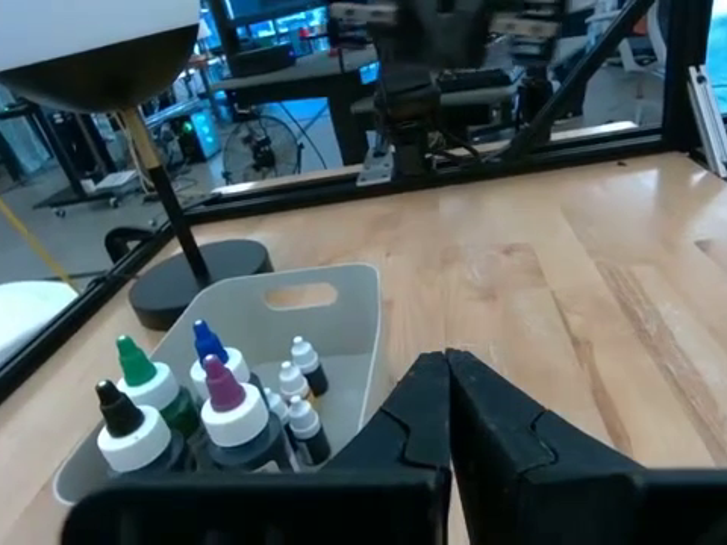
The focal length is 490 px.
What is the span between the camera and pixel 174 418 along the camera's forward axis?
25.6cm

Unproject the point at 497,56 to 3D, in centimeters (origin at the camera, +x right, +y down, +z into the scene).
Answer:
(10.9, -17.6, 39.3)

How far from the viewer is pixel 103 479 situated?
0.253 m

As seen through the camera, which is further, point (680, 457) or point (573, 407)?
point (573, 407)

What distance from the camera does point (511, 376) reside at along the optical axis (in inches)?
13.52

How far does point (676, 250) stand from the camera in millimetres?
436

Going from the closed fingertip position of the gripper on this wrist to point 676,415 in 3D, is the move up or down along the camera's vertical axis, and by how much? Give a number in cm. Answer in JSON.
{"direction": "down", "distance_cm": 6.6}

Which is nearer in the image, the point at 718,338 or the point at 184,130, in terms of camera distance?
the point at 718,338

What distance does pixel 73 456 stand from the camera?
0.245 m

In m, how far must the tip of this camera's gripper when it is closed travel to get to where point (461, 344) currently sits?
0.288

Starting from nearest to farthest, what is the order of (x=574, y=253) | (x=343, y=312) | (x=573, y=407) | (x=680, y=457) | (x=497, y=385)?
(x=497, y=385) < (x=680, y=457) < (x=573, y=407) < (x=343, y=312) < (x=574, y=253)

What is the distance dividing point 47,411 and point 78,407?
0.029 m

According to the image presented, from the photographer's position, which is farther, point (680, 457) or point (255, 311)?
point (255, 311)

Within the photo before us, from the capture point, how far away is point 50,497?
340 mm

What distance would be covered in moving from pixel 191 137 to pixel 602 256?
4885mm

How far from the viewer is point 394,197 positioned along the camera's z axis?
710 millimetres

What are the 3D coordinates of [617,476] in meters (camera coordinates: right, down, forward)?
(0.020, 0.016, 0.037)

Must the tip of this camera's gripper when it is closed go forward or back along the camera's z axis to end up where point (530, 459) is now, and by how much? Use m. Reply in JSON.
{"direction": "back", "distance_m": 0.050}

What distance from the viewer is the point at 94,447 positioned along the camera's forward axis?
10.07 inches

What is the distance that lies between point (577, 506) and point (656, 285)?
1.379 ft

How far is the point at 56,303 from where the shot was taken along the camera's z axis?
1231 mm

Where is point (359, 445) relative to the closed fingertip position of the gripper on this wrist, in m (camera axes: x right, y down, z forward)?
(-0.018, 0.002, -0.045)

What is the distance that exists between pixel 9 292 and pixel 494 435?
1.580 meters

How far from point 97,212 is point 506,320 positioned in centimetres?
449.0

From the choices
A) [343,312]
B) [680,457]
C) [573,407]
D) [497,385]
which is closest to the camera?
[497,385]

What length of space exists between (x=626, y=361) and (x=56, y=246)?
411.3cm

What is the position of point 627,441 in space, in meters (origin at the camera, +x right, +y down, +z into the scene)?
(0.154, 0.099, 0.274)
